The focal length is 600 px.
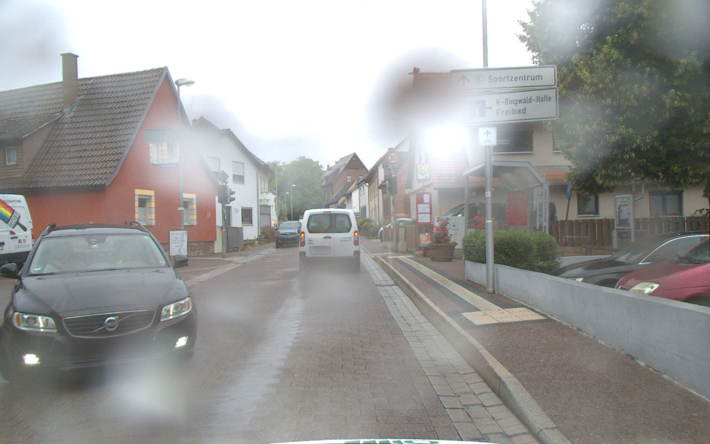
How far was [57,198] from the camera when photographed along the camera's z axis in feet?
77.0

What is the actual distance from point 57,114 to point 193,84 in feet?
29.2

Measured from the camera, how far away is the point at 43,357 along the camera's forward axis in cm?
550

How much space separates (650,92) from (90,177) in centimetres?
1950

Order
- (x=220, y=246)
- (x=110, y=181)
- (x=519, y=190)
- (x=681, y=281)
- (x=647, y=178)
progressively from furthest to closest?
(x=220, y=246) > (x=110, y=181) > (x=519, y=190) > (x=647, y=178) > (x=681, y=281)

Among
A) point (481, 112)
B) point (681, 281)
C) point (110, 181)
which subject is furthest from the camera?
point (110, 181)

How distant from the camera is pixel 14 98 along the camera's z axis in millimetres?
28767

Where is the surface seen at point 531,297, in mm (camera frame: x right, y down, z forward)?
(2431, 1069, 8486)

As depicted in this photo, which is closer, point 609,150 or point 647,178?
point 609,150

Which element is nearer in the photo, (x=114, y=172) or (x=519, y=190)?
(x=519, y=190)

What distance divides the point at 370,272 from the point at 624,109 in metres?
7.67

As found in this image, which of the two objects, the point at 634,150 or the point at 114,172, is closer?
the point at 634,150

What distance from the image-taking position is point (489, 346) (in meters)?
6.15

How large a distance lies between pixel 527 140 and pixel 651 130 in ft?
42.3

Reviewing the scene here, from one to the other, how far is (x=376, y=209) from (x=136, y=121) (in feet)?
146

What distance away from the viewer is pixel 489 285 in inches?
415

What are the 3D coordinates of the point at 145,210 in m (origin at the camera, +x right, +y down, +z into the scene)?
(-9.10, -0.33, 25.26)

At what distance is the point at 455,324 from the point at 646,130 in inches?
321

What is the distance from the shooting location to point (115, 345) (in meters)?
5.57

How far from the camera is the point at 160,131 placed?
2167 centimetres

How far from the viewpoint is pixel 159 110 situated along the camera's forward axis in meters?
25.9

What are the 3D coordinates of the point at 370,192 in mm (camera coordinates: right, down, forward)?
(1274, -3237, 77492)

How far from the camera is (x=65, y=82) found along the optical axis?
2661 centimetres
